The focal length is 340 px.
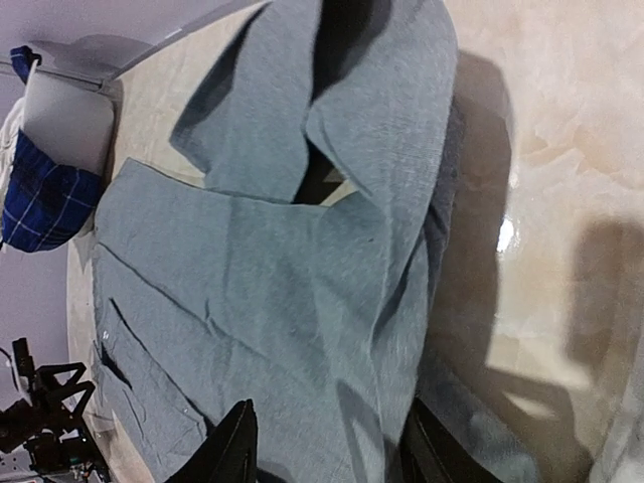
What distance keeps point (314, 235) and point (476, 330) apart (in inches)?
3.47

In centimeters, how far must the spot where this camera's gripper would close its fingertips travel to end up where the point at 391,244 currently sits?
6.7

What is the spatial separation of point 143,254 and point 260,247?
18.1cm

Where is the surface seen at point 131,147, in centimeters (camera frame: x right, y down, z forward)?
(-23.7, -11.5, 36.8)

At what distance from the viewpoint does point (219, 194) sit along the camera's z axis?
0.737 feet

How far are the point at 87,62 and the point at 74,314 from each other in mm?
484

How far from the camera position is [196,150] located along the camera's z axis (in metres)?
0.23

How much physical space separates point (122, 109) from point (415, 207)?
1.540ft

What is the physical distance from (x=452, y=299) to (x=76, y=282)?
2.179 feet

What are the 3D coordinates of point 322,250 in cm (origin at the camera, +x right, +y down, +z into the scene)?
(-0.1, 0.5, 16.4)

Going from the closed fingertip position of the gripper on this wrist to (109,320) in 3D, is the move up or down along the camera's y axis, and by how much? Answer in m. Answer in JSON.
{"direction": "down", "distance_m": 0.049}

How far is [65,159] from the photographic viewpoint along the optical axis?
1.159 feet

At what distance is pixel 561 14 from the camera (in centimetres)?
10.5

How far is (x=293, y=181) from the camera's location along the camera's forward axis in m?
0.18

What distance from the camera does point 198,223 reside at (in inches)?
9.60

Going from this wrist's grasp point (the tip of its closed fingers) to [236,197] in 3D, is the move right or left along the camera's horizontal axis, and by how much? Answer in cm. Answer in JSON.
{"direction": "left", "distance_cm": 5.6}

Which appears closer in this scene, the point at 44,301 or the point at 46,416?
the point at 46,416

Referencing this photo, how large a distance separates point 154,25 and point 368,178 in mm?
381

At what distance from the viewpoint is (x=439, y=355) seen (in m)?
0.14

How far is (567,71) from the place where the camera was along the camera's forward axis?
0.11 metres

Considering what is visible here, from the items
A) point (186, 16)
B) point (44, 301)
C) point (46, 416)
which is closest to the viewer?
point (186, 16)

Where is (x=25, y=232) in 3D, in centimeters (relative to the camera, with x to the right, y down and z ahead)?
(-39.4, -1.0, 33.5)

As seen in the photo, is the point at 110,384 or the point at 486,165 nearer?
the point at 486,165

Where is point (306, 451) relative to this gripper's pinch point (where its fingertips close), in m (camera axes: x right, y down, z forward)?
(-0.011, 0.068, 0.078)

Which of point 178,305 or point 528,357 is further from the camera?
point 178,305

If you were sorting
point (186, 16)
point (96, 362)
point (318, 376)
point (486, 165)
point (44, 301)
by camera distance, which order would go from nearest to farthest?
point (486, 165) < point (318, 376) < point (186, 16) < point (96, 362) < point (44, 301)

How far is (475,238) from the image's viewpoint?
0.13m
